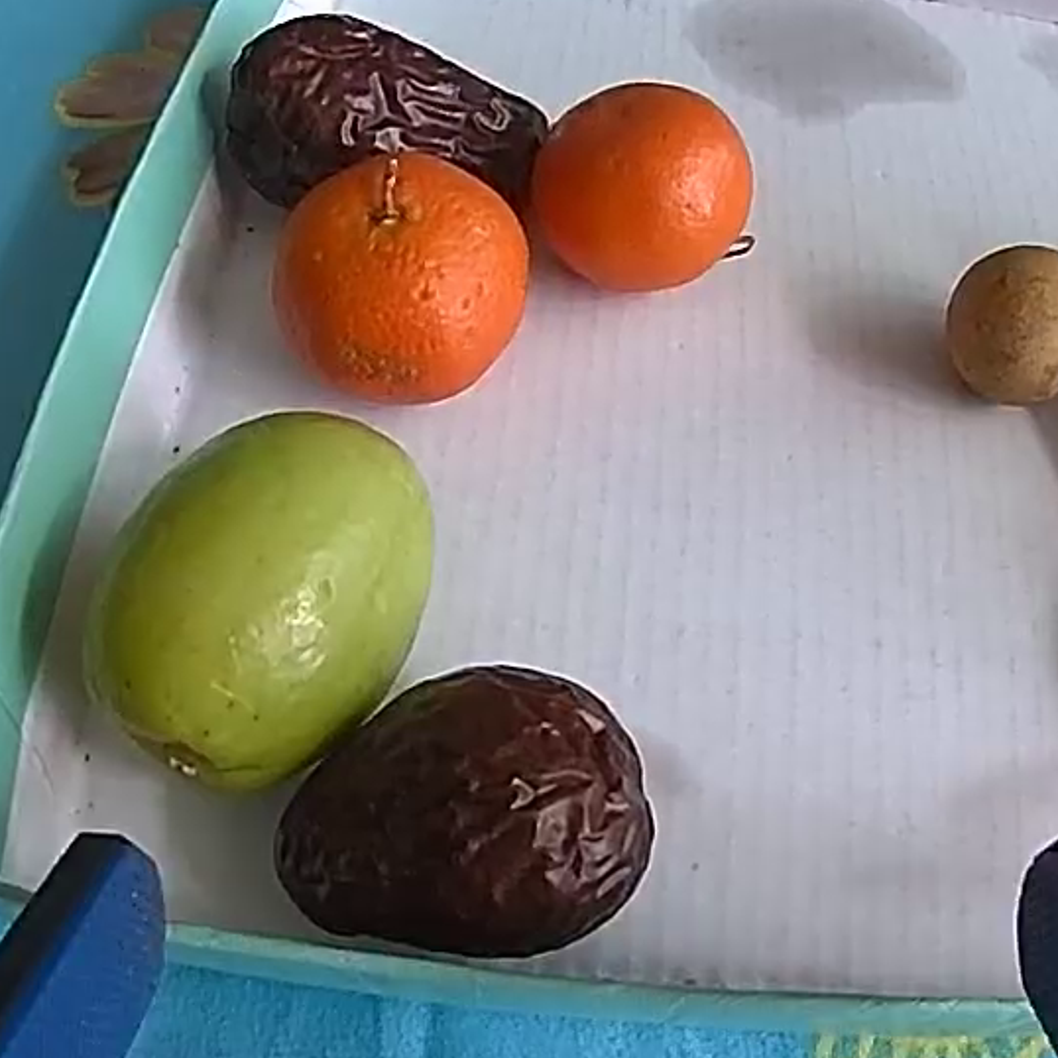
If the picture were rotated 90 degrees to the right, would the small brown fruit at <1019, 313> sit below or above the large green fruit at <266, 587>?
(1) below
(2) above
1
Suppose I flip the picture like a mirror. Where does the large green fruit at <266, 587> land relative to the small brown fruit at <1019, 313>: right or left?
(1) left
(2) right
2
